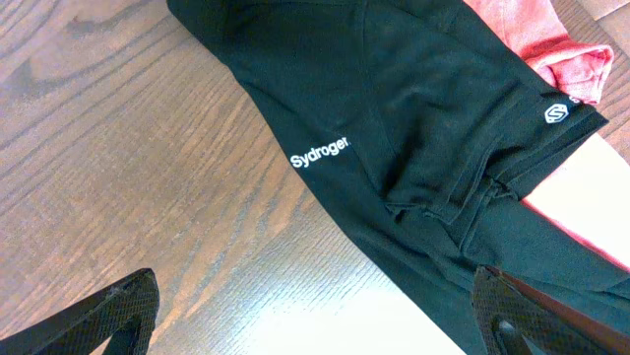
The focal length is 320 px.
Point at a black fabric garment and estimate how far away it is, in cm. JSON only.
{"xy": [408, 109], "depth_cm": 29.6}
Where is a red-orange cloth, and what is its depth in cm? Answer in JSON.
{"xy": [572, 63], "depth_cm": 28.8}
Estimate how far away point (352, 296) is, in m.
0.311
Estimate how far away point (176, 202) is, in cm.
30.8
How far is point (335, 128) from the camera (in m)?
0.301
